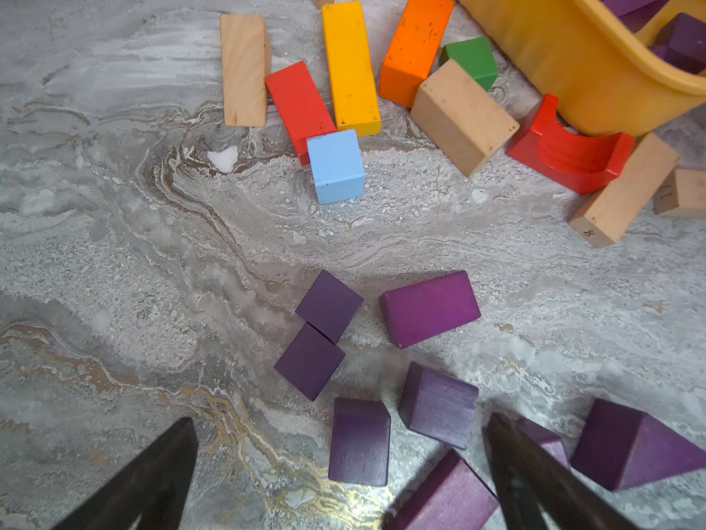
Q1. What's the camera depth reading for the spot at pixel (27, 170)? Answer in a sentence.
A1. Looking through the camera, the spot at pixel (27, 170) is about 8 inches away.

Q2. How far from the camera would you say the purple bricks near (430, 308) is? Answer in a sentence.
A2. The camera is separated from the purple bricks near (430, 308) by 7 inches.

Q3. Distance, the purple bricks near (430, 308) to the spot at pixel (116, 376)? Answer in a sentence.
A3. The purple bricks near (430, 308) and the spot at pixel (116, 376) sit about 8 inches from each other.

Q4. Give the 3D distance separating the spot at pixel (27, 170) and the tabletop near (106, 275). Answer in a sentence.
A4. In the real scene, the spot at pixel (27, 170) and the tabletop near (106, 275) are separated by 4 inches, point to point.

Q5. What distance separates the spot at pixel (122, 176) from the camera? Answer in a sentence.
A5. Looking through the camera, the spot at pixel (122, 176) is about 8 inches away.

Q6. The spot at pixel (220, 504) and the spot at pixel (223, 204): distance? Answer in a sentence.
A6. A straight line from the spot at pixel (220, 504) to the spot at pixel (223, 204) would be 7 inches long.

